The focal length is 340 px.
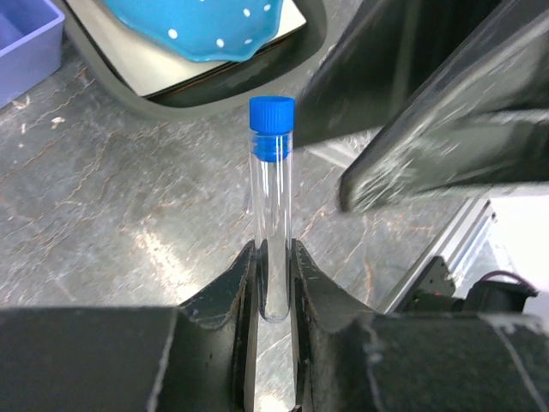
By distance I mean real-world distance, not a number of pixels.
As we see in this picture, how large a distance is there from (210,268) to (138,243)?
0.229 feet

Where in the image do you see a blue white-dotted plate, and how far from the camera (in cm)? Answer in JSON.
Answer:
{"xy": [207, 27], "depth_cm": 28.5}

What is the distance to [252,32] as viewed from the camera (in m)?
0.311

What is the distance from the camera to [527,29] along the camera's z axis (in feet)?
0.249

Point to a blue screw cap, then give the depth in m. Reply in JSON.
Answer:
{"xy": [272, 115], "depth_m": 0.089}

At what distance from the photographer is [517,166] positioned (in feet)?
0.351

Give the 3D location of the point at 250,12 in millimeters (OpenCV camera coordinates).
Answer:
(-28, -183, 313)

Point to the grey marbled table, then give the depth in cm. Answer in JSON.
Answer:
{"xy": [104, 214], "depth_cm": 27.3}

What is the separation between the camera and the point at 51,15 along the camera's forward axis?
207 millimetres

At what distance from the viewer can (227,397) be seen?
0.064m

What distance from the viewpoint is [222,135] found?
0.339 m

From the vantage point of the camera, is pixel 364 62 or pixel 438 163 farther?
pixel 364 62

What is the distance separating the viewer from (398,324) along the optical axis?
3.3 cm

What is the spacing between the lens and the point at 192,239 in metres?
0.312

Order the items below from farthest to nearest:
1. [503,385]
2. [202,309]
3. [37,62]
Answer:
[37,62] > [202,309] > [503,385]

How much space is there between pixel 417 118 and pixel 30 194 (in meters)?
0.272

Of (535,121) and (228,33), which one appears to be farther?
(228,33)

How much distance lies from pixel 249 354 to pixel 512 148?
0.099 m

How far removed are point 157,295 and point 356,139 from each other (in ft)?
0.908

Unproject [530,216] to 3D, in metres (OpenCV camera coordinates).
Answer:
(0.456, 0.017, 0.605)
